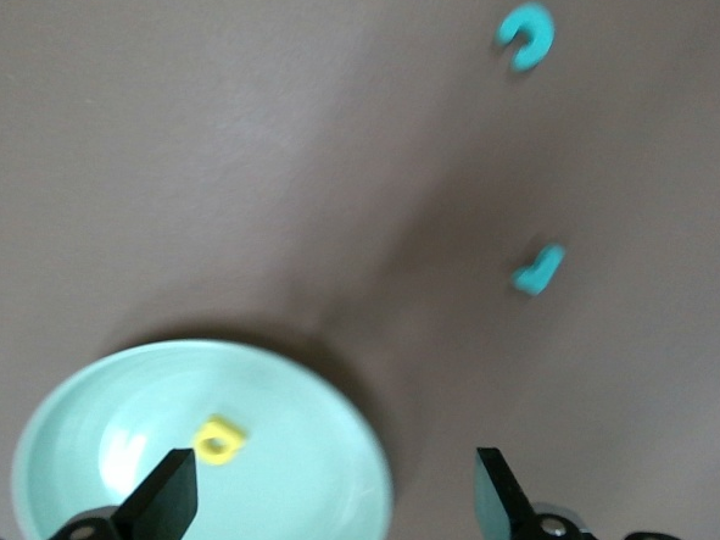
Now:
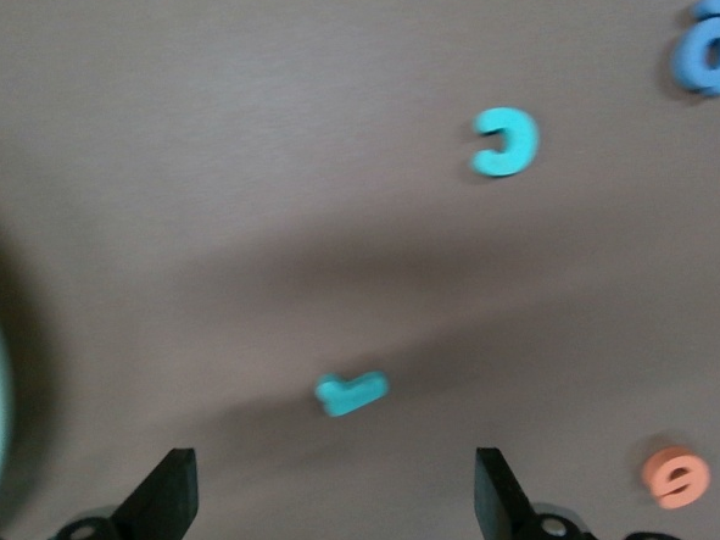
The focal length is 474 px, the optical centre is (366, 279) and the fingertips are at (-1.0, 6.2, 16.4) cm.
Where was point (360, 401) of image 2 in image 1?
[549, 272]
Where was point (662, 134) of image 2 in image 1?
out of view
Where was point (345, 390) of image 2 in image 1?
[535, 271]
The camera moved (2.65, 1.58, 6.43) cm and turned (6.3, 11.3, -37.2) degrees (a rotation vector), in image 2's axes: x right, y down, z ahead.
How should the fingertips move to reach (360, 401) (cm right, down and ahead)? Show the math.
Match in image 1: (549, 272)
Lens distortion: small
Without the rotation = (549, 272) rotated by (-6.3, -11.3, 37.2) degrees = (409, 400)
Disparity in x = 409 - 360 = 49 px
Pixels from centre = 409 - 366 = 43 px
Depth = (focal length · move right - pixels from centre · move ahead) / disparity = (474 · 2.65 - 43 · 6.43) / 49 = (1256.1 - 276.49) / 49 = 979.61 / 49 = 20.0 cm
Right of the camera = (x - centre x) · depth / focal length = (360 - 366) · 20.0 / 474 = -0.3 cm
Down from the camera = (y - centre y) · depth / focal length = (401 - 279) · 20.0 / 474 = 5.1 cm
From the fingertips = (right, down, depth) - fingertips = (-0.3, 5.1, 20.0) - (-1.0, 6.2, 16.4) = (0.7, -1.1, 3.6) cm
Between the fingers? no
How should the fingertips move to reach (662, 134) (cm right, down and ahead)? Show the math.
Match in image 1: out of view, so can't triangulate
Estimated depth ≈ 18.4 cm
Right of the camera = (x - centre x) · depth / focal length = (662 - 366) · 18.4 / 474 = 11.5 cm
Down from the camera = (y - centre y) · depth / focal length = (134 - 279) · 18.4 / 474 = -5.6 cm
From the fingertips = (right, down, depth) - fingertips = (11.5, -5.6, 18.4) - (-1.0, 6.2, 16.4) = (12.5, -11.8, 2.0) cm
Between the fingers? no
